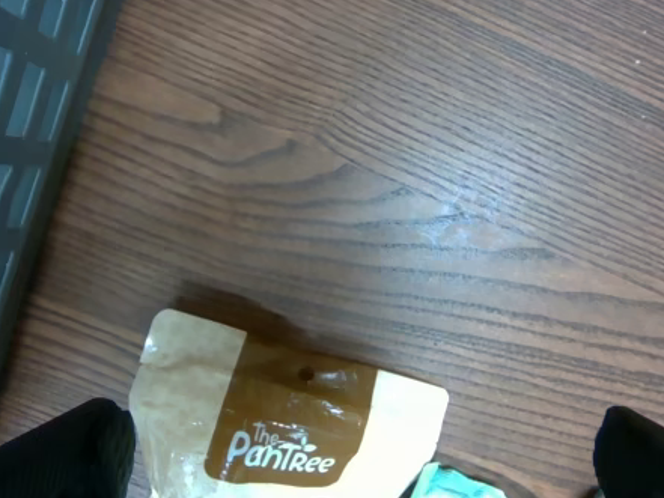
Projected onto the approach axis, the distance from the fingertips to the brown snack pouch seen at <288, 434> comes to 9.7 centimetres.
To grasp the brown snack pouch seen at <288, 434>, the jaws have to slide left.
